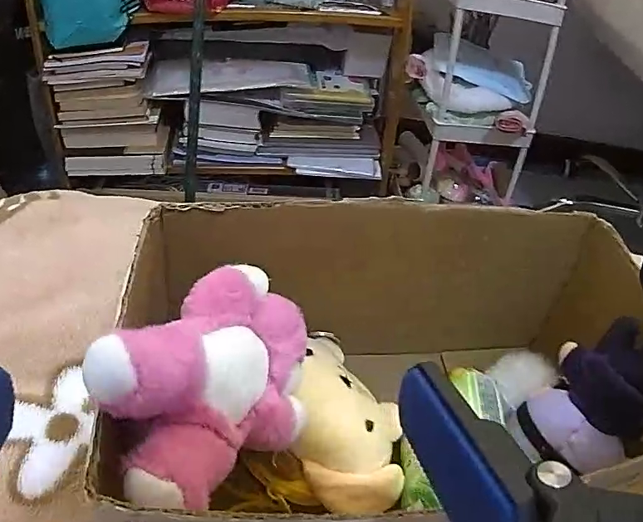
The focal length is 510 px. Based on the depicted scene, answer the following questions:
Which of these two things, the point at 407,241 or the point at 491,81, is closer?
the point at 407,241

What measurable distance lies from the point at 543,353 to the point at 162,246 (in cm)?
24.4

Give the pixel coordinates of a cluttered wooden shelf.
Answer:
[215, 18]

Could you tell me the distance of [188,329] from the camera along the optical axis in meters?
0.165

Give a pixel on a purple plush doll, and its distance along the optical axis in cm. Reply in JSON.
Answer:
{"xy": [597, 400], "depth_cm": 20.5}

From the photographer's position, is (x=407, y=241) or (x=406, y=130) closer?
(x=407, y=241)

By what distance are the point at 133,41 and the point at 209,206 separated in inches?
30.05

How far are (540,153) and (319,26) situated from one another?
30.90 inches

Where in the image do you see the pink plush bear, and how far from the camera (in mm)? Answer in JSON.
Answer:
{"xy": [207, 392], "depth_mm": 157}

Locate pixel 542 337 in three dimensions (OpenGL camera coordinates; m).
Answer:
(0.147, -0.051, -0.314)

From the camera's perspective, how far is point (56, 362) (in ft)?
0.900

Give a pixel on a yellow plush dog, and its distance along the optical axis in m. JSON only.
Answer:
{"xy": [340, 441], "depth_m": 0.221}

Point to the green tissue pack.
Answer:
(477, 392)

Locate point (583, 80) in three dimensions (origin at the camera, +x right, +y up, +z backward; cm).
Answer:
(75.1, 46.8, -122.4)

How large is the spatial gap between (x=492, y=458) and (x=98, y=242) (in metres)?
0.348

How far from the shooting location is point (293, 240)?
244 mm

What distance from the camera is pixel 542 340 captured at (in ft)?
1.024

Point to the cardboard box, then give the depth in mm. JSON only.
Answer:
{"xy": [381, 259], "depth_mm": 258}

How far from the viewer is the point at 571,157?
133.2 centimetres

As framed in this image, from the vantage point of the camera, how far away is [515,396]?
247 millimetres

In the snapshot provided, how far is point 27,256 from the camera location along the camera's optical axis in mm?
340

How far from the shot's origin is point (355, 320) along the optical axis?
0.284 metres

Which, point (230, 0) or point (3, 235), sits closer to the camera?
point (3, 235)
